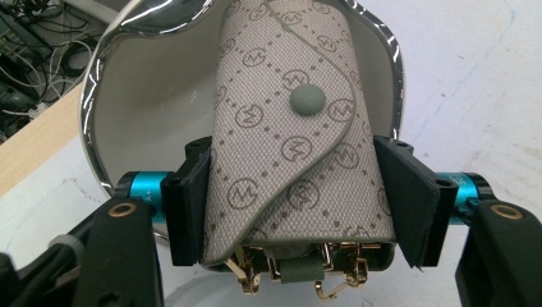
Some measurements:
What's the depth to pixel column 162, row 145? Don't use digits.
Fourteen centimetres.
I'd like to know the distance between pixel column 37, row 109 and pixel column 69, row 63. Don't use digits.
Twenty-four centimetres.
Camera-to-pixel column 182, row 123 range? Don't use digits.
Fifteen centimetres.
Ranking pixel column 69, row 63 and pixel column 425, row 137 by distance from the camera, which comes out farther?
Pixel column 69, row 63.
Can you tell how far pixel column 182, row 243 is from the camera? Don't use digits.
Seven centimetres.
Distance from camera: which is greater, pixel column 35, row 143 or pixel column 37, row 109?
Pixel column 37, row 109.
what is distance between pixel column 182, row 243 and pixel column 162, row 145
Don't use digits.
Nine centimetres.
